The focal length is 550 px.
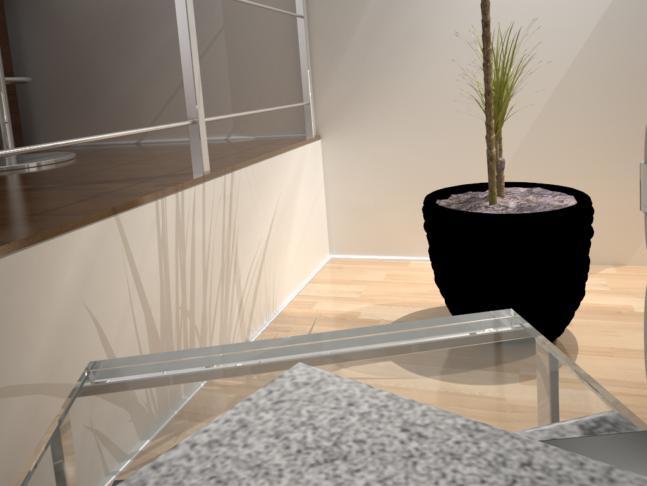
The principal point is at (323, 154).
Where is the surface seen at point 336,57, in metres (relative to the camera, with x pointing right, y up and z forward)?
(0.04, 0.33, 1.92)

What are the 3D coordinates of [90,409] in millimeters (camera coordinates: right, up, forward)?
(-176, -192, 417)

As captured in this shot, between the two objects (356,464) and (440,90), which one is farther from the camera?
(440,90)

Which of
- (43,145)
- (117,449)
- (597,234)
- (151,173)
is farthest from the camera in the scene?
(597,234)

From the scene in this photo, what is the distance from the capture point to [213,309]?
4.05 feet

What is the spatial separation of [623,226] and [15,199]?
5.46 ft

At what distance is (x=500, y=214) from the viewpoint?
1138 mm

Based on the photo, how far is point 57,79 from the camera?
2.30 metres

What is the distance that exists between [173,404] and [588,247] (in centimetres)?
104

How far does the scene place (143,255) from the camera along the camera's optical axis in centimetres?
100

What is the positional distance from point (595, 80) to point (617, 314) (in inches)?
27.3

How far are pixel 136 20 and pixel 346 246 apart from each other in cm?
118

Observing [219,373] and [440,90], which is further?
[440,90]

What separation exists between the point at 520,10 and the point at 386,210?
783mm

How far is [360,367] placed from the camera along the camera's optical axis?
1.47ft

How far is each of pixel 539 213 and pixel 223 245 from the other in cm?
70

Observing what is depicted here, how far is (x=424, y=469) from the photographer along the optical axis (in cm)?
19

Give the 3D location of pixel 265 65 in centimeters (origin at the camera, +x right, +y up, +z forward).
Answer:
(-21, 32, 200)

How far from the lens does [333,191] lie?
6.54 ft

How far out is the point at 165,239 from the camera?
1.07 meters

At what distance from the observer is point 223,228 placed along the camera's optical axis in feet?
4.23

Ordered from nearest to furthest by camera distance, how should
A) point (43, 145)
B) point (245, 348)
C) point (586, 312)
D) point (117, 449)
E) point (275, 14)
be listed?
point (117, 449)
point (245, 348)
point (43, 145)
point (586, 312)
point (275, 14)

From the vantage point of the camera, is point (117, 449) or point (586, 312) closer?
point (117, 449)
